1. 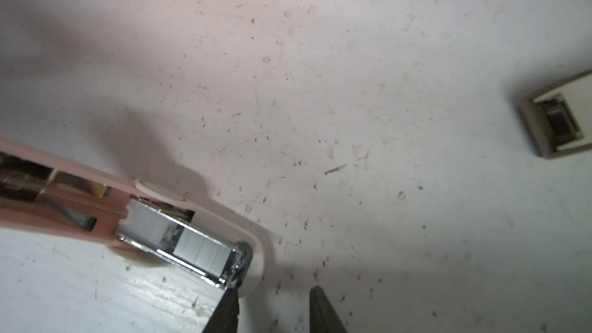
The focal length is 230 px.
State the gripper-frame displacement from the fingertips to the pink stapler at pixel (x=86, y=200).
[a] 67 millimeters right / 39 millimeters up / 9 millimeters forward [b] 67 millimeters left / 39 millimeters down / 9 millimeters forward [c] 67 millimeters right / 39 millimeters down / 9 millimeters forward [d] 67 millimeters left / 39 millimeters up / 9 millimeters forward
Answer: d
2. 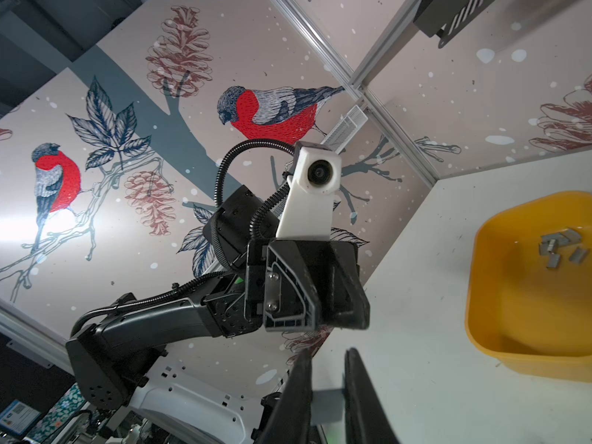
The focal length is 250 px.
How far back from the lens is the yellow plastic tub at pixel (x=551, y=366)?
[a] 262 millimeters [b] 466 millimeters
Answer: a
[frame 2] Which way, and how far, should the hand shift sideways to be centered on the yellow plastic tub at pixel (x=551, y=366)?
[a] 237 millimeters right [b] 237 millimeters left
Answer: a
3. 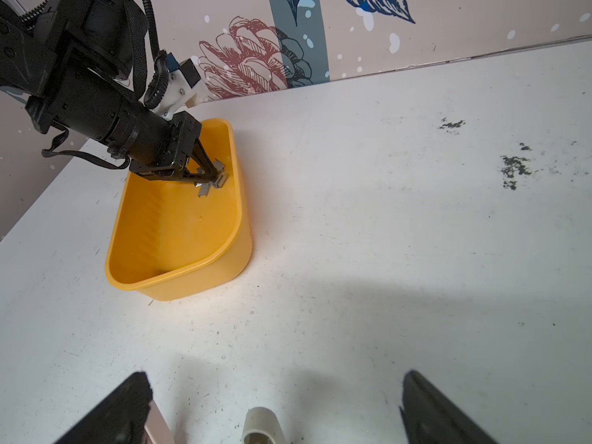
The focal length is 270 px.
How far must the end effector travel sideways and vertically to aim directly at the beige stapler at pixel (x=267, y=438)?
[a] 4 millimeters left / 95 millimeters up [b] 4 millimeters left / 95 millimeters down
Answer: b
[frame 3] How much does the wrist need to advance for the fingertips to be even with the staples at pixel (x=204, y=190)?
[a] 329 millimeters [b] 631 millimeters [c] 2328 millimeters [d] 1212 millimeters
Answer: a
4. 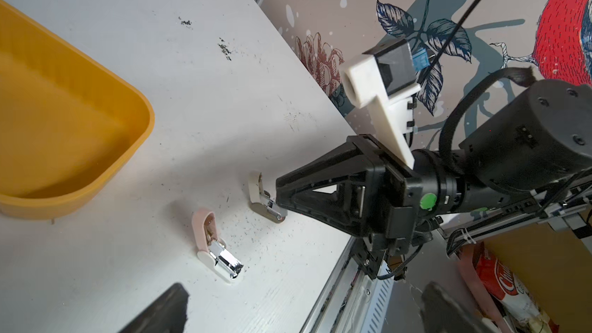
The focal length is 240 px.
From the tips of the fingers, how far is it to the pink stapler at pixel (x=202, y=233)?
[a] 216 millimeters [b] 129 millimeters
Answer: a
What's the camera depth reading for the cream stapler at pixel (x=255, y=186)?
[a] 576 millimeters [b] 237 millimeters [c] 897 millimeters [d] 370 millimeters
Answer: d
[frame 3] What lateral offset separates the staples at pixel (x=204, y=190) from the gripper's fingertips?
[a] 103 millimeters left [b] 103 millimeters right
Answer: a
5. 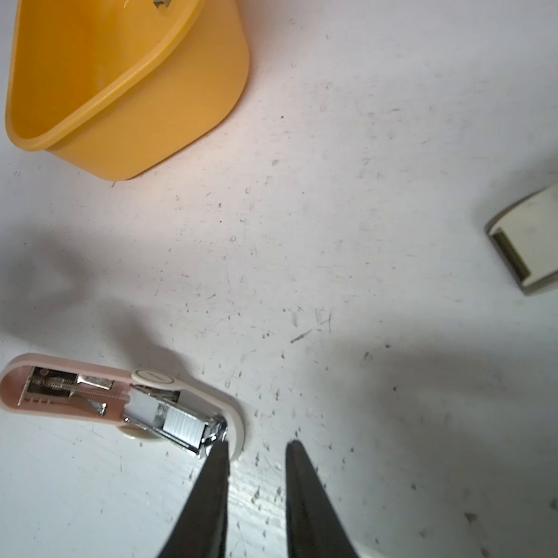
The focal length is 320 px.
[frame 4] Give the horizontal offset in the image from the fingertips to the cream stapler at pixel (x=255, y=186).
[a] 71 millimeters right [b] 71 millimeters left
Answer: b
